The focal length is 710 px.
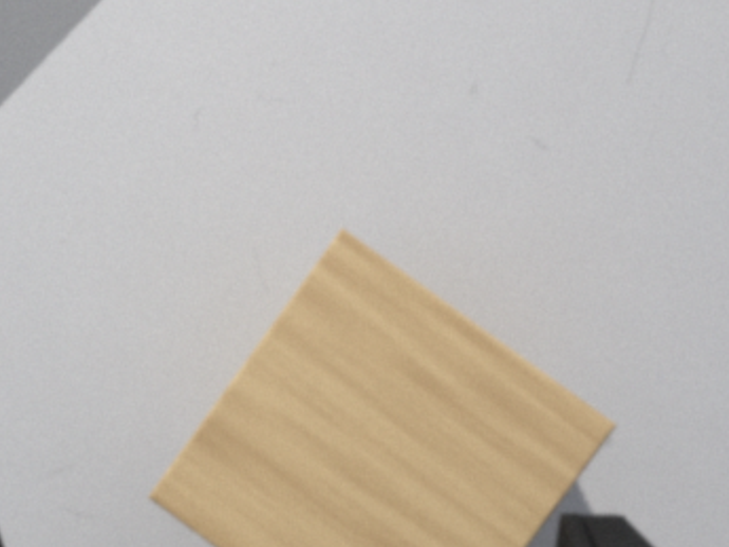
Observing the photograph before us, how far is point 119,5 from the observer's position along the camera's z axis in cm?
12.7

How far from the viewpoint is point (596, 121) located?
0.123m

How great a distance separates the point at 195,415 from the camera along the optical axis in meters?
0.118

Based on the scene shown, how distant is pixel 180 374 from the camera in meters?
0.119

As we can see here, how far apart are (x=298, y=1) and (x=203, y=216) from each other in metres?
0.040

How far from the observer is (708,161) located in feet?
0.398

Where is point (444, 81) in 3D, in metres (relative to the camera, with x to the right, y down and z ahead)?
(0.013, -0.032, 0.124)

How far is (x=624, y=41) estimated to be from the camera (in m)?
0.124

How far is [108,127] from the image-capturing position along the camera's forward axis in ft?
0.408

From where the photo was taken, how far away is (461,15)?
0.125 m

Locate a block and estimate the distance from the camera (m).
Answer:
(381,461), 0.079 m

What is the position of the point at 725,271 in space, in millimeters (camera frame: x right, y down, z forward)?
(60, 0, 119)
